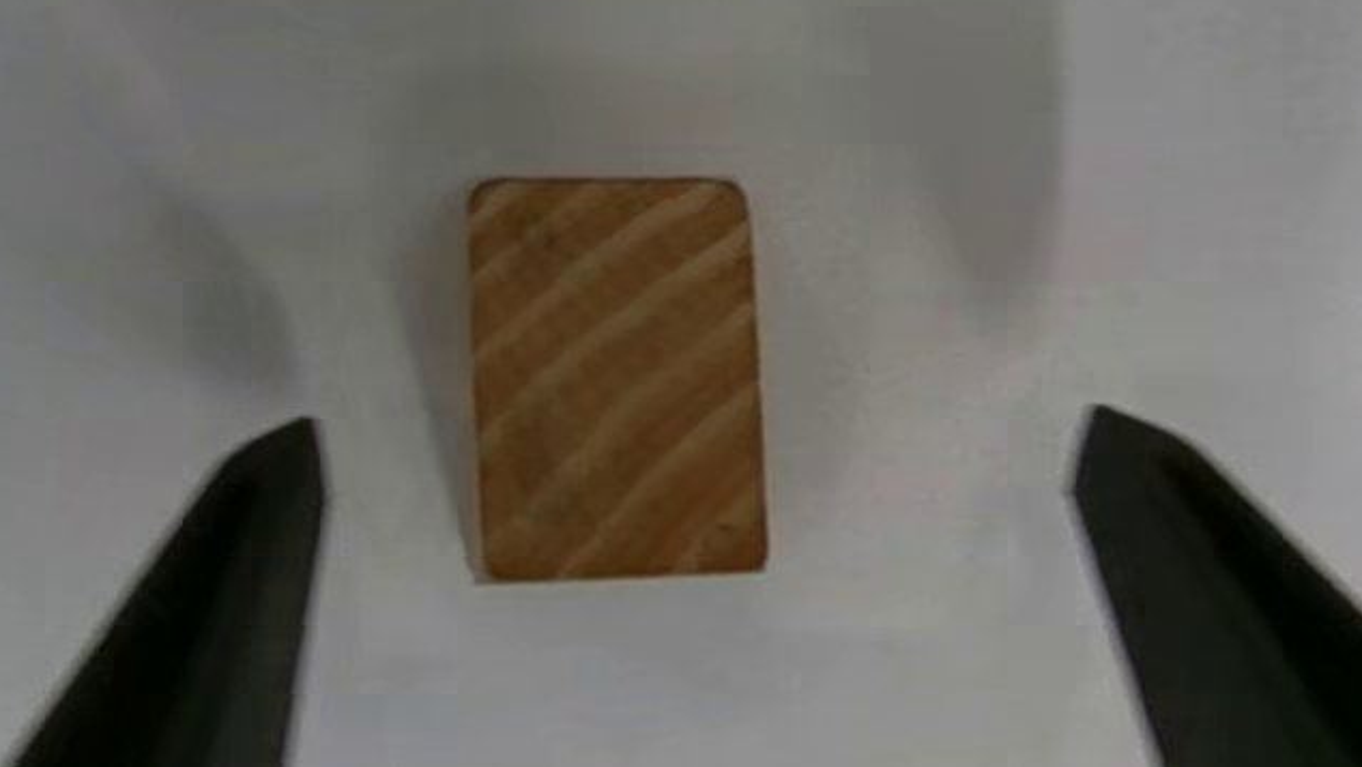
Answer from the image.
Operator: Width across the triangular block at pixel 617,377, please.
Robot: 2.6 cm
